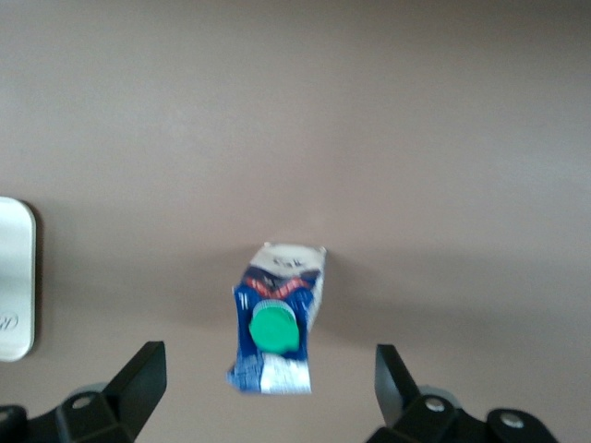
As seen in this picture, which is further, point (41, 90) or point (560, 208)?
point (41, 90)

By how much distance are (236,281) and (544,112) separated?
40.7cm

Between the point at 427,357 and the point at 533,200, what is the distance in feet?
0.735

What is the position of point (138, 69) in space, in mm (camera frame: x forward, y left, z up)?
(428, 193, 185)

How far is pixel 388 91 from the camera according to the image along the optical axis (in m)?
0.406

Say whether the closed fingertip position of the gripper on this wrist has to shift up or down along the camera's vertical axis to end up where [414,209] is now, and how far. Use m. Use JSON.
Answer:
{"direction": "up", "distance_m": 0.076}

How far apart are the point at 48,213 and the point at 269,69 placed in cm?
33.8

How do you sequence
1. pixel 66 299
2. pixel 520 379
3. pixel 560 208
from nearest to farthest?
pixel 560 208 < pixel 520 379 < pixel 66 299

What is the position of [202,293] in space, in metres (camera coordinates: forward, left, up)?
(0.455, 0.121, -0.091)

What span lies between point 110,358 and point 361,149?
1.402 ft

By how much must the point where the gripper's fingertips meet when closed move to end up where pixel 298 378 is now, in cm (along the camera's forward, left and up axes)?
(8.4, -1.1, -4.9)

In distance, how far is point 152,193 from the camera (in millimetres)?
445

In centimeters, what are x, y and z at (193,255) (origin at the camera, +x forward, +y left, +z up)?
(45.0, 13.2, -4.1)

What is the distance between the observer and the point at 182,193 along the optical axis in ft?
1.448

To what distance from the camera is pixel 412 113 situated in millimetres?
406

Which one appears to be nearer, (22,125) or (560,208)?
(560,208)

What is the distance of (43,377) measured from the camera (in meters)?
0.490

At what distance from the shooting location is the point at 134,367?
12.6 centimetres

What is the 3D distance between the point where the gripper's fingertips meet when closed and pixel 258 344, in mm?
86

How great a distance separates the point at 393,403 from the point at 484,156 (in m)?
0.365

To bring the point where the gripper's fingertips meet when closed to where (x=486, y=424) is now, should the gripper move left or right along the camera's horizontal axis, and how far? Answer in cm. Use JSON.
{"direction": "right", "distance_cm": 6.3}

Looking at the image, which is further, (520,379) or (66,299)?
(66,299)

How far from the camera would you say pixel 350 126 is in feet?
1.359

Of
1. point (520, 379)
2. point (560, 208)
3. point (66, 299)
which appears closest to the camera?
point (560, 208)

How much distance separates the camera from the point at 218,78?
0.421m

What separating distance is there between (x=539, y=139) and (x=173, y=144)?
0.426m

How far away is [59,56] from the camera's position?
0.434 m
